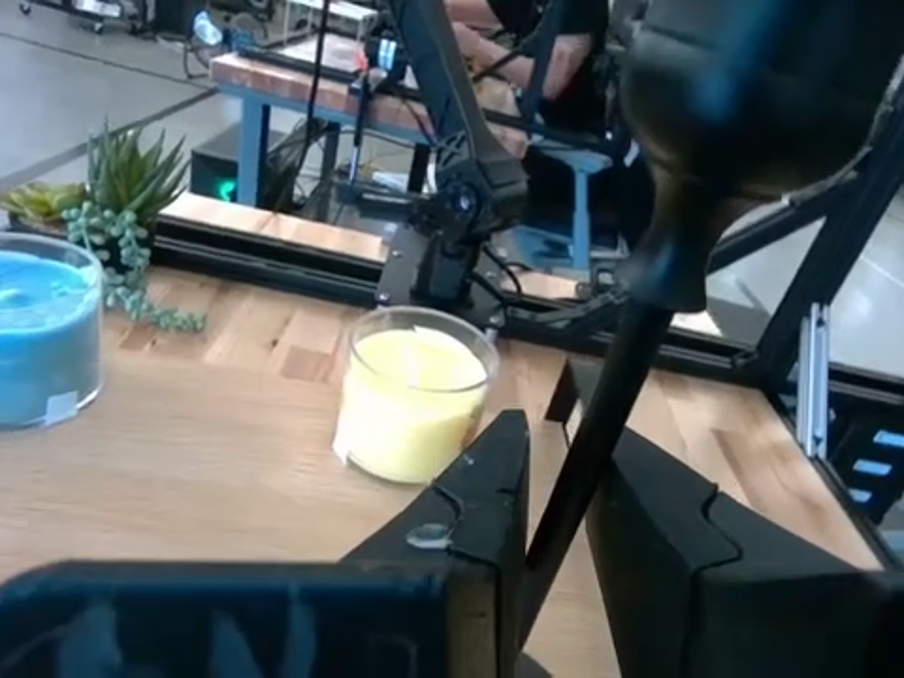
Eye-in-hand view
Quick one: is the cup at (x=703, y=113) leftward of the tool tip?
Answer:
No
